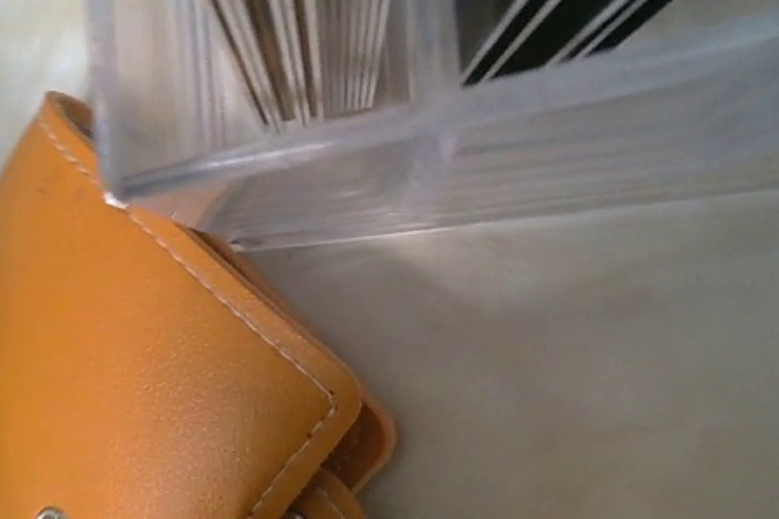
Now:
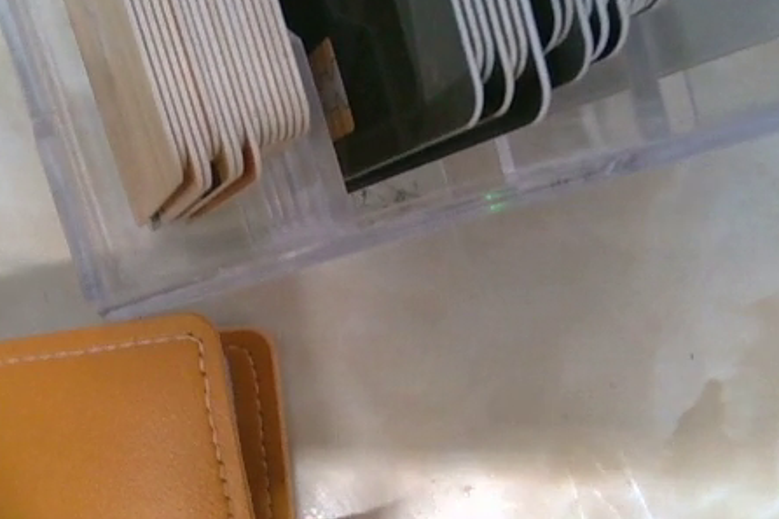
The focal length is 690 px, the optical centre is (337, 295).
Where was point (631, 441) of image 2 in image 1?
out of view
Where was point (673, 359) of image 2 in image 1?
out of view
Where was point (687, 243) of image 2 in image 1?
out of view
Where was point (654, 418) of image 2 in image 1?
out of view
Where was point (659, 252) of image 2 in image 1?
out of view
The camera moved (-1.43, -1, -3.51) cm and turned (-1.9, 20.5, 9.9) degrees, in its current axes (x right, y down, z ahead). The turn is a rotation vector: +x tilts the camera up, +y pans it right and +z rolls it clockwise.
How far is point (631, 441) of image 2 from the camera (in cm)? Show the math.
In image 1: out of view, so can't triangulate
Depth ≈ 13.0 cm
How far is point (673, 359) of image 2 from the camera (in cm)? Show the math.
In image 1: out of view, so can't triangulate
Depth ≈ 12.7 cm
